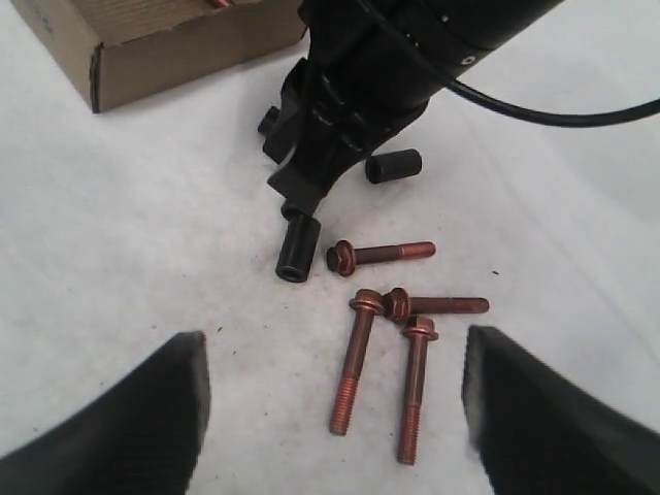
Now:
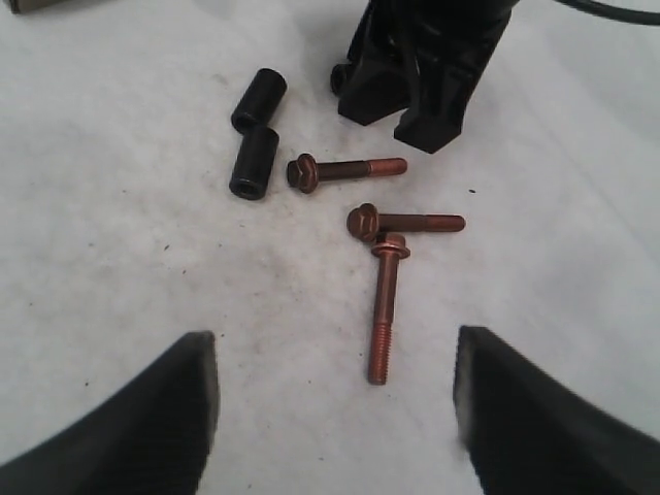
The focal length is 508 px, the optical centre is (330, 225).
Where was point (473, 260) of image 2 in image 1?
hidden
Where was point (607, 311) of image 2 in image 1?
[623, 394]
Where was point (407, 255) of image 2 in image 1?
[436, 338]
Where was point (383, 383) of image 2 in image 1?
[411, 463]
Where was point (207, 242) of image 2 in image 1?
[254, 324]
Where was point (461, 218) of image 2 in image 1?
[485, 300]
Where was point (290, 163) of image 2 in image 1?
[330, 249]
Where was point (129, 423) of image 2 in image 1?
on the gripper
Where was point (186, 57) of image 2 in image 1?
[240, 149]
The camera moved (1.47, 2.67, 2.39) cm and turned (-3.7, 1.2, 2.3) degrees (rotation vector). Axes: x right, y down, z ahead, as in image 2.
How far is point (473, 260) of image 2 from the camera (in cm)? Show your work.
Match in image 1: hidden, so can't triangulate
Depth ≈ 29.2 cm
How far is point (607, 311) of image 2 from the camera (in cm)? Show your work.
Match in image 1: (623, 394)
Lens distortion: small
Corrected for the turn = (623, 394) rotated by (3.7, -1.2, -2.3) degrees = (610, 345)
Parallax in y = 345 - 311 = 34 px
Pixels from centre = 345 - 225 = 120 px
Depth = (focal length · move down - pixels from centre · move ahead) / parallax = (508 · 2.67 - 120 · 2.39) / 34 = (1356.36 - 286.8) / 34 = 1069.56 / 34 = 31.5 cm
